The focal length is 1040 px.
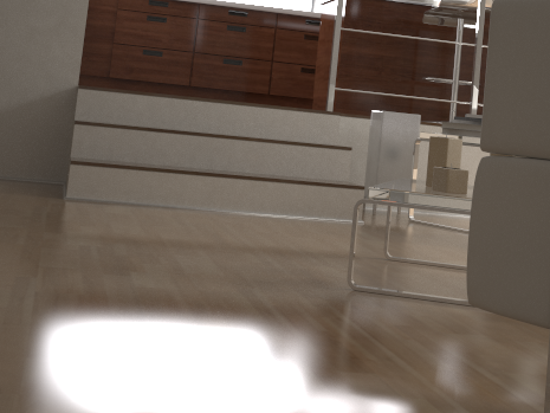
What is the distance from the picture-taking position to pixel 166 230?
3450 millimetres

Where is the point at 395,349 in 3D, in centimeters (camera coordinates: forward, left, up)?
(195, -22, -25)

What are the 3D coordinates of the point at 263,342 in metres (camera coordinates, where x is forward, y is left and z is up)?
(1.91, 0.02, -0.23)

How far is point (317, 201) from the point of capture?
434 cm

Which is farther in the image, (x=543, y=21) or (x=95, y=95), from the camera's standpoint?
(x=95, y=95)

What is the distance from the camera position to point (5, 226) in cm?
314

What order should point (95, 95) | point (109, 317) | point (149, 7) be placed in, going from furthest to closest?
point (149, 7) > point (95, 95) > point (109, 317)

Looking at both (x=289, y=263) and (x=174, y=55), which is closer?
(x=289, y=263)

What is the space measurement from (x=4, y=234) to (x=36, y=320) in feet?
3.63

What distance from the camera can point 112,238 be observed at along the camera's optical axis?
311cm

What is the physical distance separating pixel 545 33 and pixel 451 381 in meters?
0.72

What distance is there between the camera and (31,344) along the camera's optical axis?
1723mm

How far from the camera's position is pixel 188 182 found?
4.23m

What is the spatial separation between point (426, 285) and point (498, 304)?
152 centimetres

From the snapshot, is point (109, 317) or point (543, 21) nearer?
point (543, 21)

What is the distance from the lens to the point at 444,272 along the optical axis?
3.08 metres

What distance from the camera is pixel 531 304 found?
1.23 meters

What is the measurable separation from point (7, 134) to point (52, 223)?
160cm

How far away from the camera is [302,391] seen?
1.60 m

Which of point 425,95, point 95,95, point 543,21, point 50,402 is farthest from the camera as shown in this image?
point 425,95

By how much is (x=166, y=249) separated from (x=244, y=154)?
1.57 m

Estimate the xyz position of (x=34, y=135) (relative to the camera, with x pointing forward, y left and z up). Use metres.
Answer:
(4.82, 1.10, 0.33)

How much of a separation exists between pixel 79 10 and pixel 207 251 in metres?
2.17
